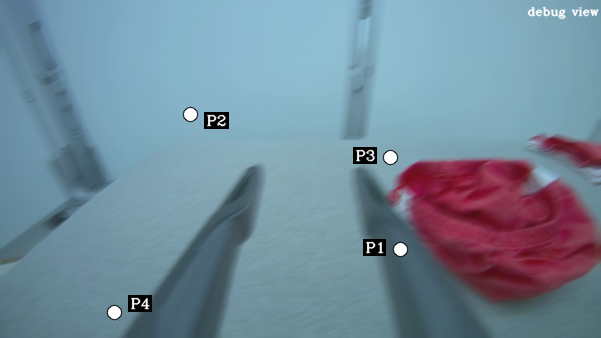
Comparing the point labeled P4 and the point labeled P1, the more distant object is the point labeled P4.
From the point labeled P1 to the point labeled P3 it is 38.5 cm.
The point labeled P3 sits 42.8 cm from the camera.
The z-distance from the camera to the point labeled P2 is 82.9 cm.
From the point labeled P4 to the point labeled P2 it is 73.8 cm.
